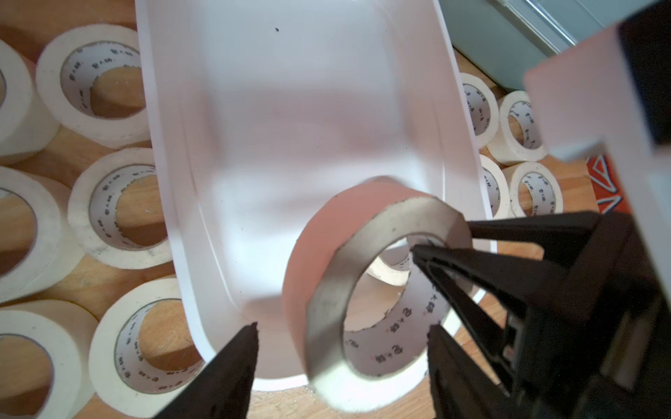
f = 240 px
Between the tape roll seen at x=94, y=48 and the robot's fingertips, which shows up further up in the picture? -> the tape roll seen at x=94, y=48
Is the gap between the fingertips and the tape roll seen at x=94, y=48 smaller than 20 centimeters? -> no
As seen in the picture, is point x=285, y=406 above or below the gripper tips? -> below
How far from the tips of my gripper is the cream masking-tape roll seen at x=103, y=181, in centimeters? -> roughly 27.5 centimeters
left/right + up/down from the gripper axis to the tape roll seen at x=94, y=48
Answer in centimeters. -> left 25.5 centimeters / up 11.2 centimeters
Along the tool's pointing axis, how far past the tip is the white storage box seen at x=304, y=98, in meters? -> roughly 0.289 meters
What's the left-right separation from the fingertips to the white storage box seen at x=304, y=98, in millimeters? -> left 47 millimeters
